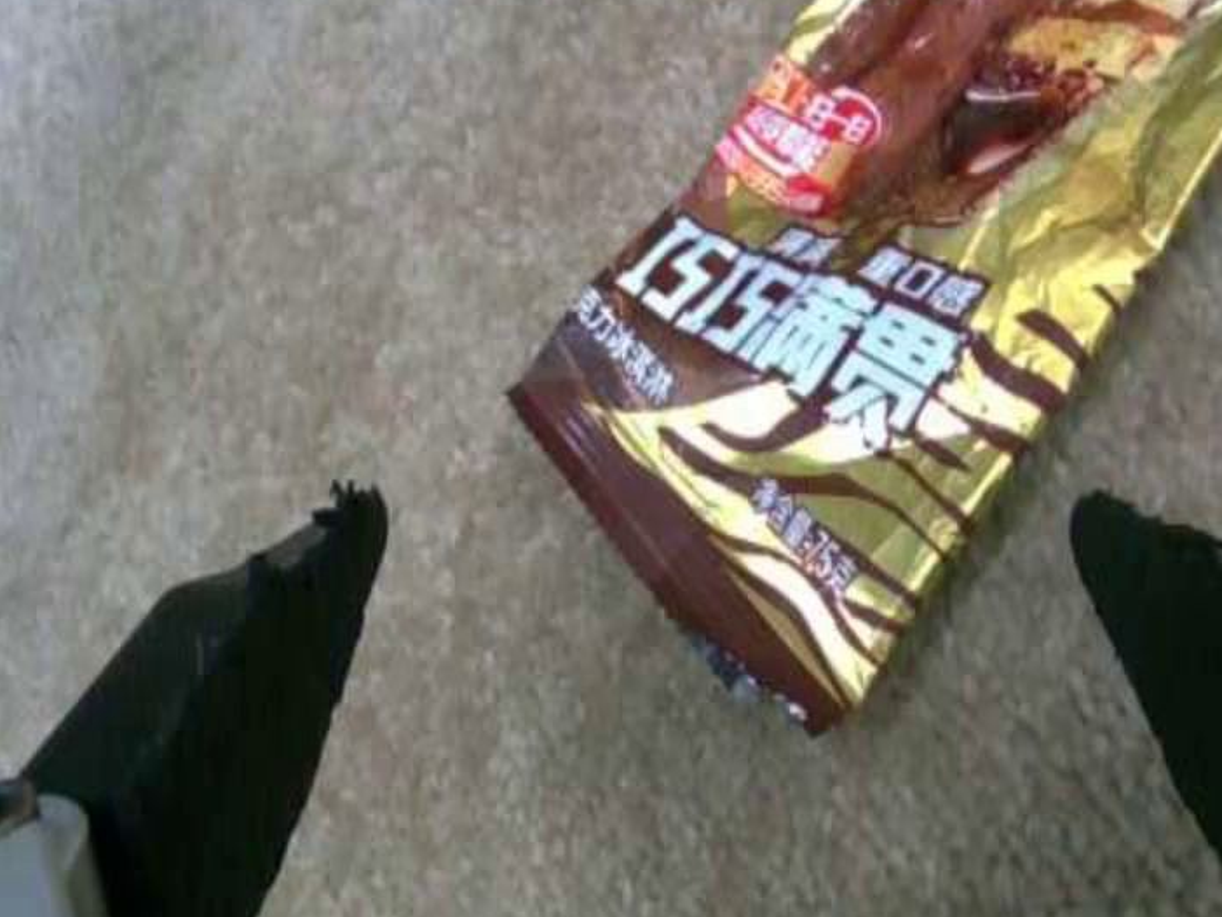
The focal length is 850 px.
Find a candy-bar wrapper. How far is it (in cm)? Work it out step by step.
Location: (910, 276)
Endpoints: (753, 87), (1110, 327)
Apparent span = √((1110 - 753)² + (327 - 87)²) = 430 px
Actual span ≈ 7.2 cm
Distance from the camera = focal length × actual span / apparent span = 850 × 7.2 / 430 = 14.2 cm
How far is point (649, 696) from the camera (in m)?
0.145
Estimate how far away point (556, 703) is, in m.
0.151
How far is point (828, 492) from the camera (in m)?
0.126
